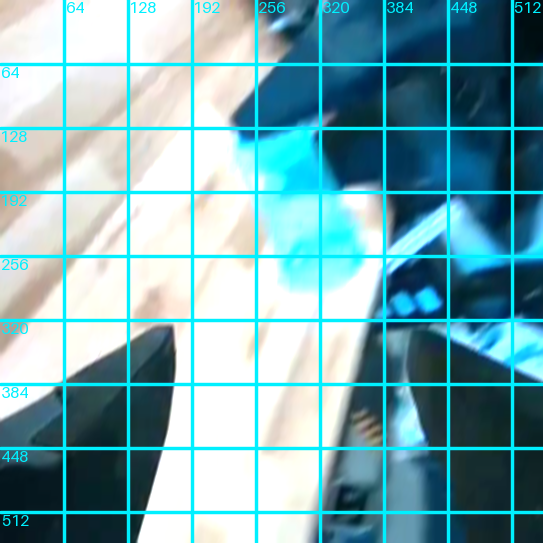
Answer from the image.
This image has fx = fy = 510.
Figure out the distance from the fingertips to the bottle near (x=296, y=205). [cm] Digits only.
9.5

